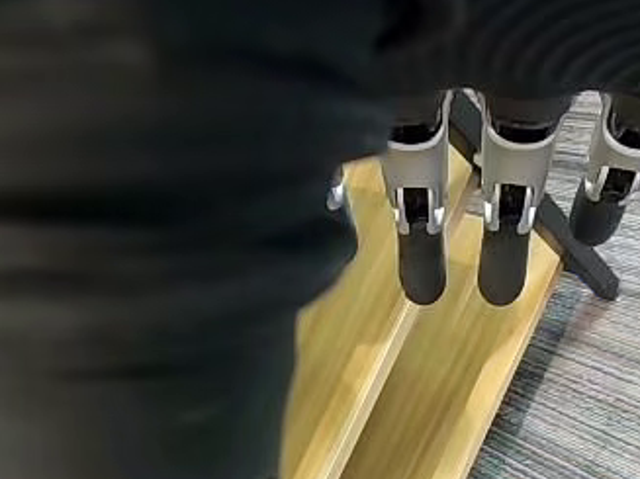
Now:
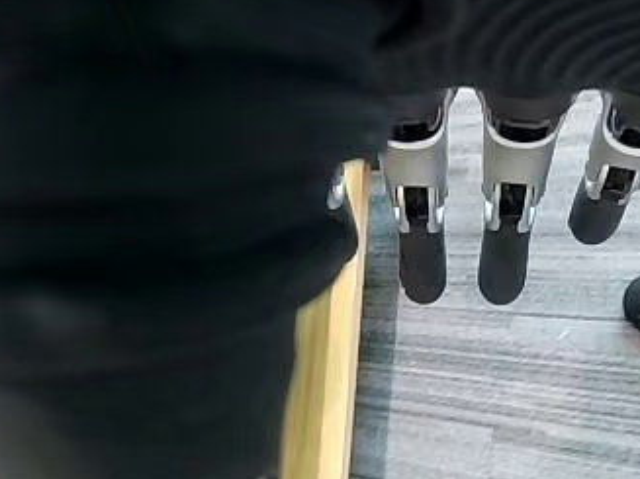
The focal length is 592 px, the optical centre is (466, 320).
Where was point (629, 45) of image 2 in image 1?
on the gripper
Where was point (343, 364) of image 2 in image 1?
[468, 442]
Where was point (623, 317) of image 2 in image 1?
out of view
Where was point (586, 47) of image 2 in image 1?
on the gripper
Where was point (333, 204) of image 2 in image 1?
on the gripper
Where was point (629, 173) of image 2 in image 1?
on the gripper
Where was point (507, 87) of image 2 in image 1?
on the gripper
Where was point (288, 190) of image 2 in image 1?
on the gripper
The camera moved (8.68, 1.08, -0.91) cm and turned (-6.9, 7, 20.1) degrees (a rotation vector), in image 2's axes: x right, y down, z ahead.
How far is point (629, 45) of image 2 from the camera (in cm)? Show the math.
Match in image 1: it moves with the camera, so can't triangulate
Depth ≈ 6.7 cm
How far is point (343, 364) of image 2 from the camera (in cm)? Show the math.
Match in image 1: (468, 442)
Lens distortion: small
Corrected for the turn = (468, 442) rotated by (6.9, -7, -20.1) degrees = (426, 375)
Shift in x = 426 − 343 = 83 px
Pixels from centre = 426 − 466 = -40 px
Depth = (focal length × move right − pixels from centre × move ahead) ÷ shift = (592 × 8.68 − (-40) × (-0.91)) ÷ 83 = (5138.56 − 36.4) ÷ 83 = 5102.16 ÷ 83 = 61.5 cm
